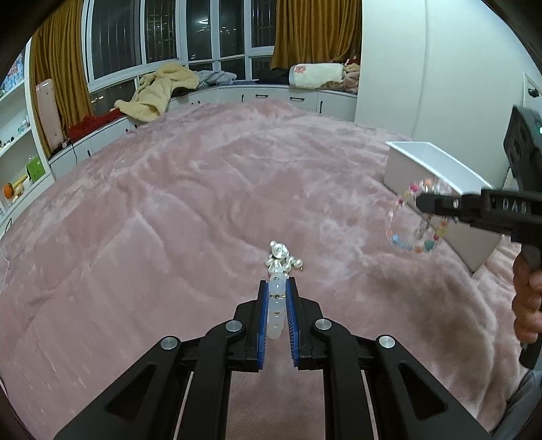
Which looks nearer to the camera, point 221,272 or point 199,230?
point 221,272

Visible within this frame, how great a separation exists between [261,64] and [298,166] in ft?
7.856

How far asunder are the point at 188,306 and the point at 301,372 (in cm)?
14.4

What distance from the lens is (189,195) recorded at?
0.341 metres

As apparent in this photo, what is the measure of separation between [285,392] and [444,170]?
0.540 m

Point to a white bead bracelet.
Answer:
(277, 306)

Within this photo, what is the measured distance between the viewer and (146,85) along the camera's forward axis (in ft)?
4.442

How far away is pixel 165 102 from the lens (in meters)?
1.282

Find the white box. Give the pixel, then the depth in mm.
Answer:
(435,160), 374 mm

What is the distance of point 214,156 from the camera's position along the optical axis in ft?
1.401

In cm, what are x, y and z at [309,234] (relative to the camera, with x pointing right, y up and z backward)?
(5.2, -0.1, -29.6)

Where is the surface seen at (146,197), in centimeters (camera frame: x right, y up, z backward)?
(-23.8, 6.7, -33.5)

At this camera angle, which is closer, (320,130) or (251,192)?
(251,192)

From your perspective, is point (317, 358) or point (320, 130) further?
point (320, 130)

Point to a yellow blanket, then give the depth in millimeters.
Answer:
[163, 91], 1297 millimeters

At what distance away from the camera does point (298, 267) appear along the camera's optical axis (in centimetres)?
26.0

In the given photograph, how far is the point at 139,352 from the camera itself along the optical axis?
0.167m

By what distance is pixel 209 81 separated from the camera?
1.640m

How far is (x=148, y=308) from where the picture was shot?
206mm

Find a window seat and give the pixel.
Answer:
(237, 91)

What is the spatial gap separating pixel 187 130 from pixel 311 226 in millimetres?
453

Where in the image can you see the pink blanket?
(203, 190)
